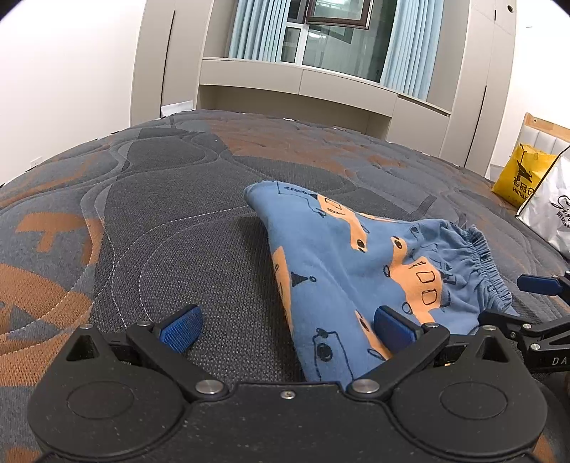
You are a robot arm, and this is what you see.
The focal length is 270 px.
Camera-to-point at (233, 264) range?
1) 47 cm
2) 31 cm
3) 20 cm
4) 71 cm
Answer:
3
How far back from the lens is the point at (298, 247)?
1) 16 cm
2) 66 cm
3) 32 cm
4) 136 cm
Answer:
1
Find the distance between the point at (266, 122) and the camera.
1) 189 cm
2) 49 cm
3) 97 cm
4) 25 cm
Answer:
3
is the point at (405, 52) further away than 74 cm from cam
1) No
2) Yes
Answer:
2
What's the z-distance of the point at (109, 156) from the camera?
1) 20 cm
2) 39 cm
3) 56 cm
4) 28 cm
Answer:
2
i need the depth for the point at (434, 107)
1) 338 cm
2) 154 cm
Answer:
2
